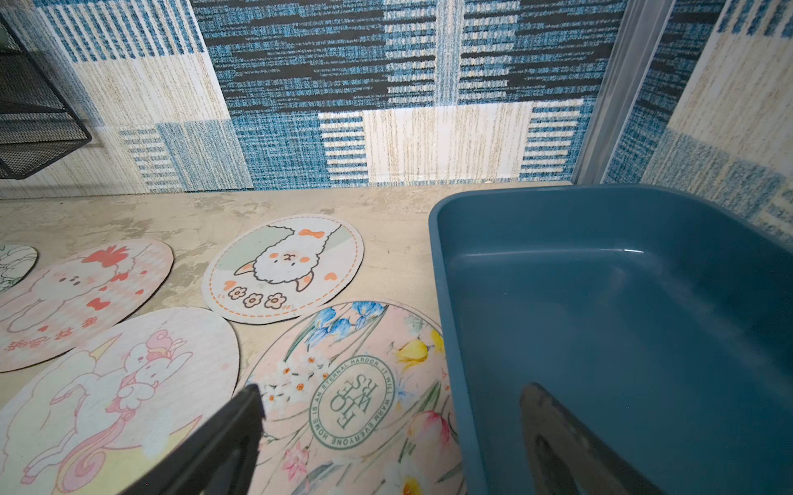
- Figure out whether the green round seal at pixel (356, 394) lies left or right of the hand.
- left
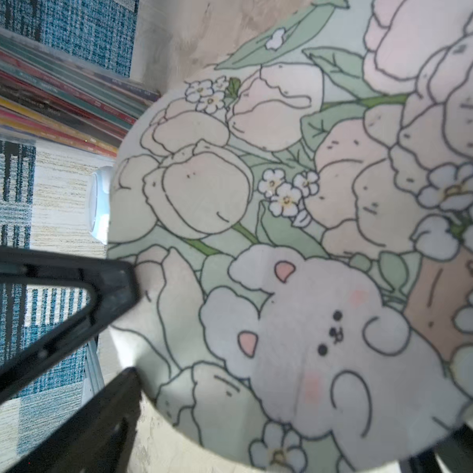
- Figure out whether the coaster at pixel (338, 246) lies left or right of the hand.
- right
